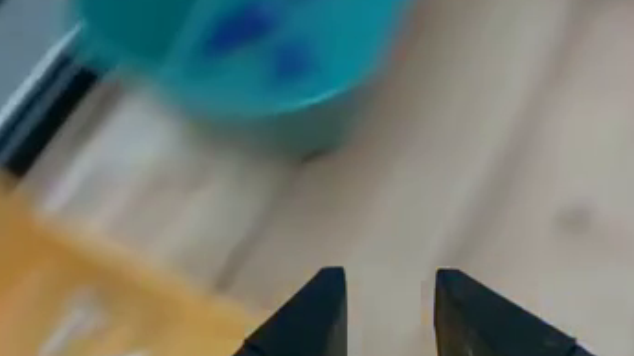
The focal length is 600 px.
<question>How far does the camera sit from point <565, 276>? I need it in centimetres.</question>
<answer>Around 28.1 cm.</answer>
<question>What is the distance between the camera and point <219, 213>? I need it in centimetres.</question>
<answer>Close to 31.8 cm.</answer>
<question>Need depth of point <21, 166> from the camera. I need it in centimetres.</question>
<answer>The camera is 34.2 cm from point <21, 166>.</answer>
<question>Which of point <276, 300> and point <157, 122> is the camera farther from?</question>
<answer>That would be point <157, 122>.</answer>
